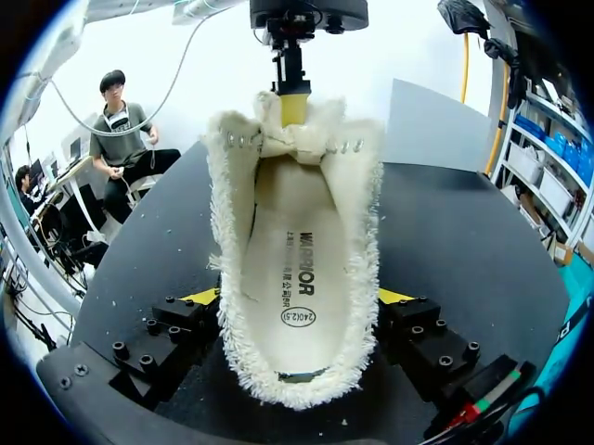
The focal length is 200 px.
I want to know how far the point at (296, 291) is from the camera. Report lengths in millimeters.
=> Somewhere near 107 millimeters.
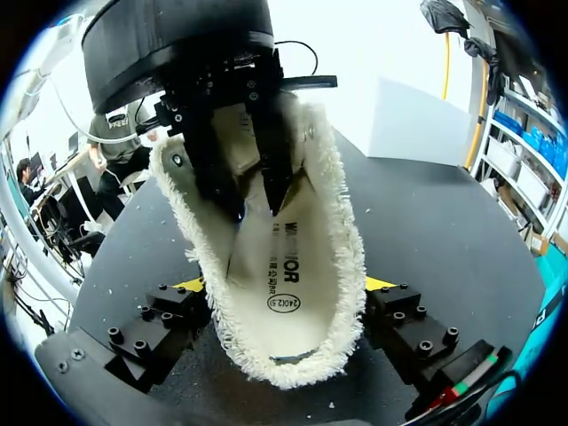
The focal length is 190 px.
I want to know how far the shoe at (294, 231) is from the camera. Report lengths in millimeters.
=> Somewhere near 133 millimeters.
